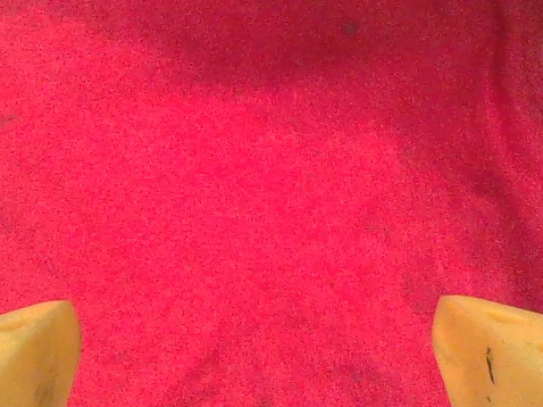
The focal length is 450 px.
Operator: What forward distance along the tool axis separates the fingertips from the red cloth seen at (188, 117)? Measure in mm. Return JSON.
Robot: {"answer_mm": 152}
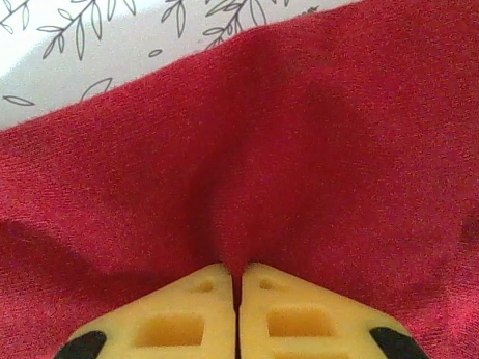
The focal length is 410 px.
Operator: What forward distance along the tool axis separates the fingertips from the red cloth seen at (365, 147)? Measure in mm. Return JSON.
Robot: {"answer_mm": 9}
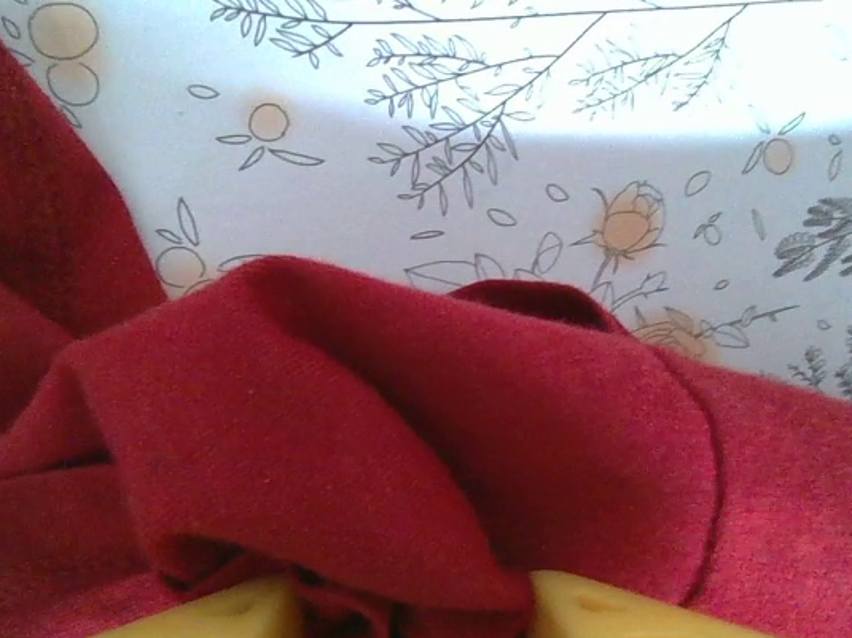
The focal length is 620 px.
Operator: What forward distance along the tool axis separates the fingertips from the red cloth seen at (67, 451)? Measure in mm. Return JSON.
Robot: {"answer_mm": 12}
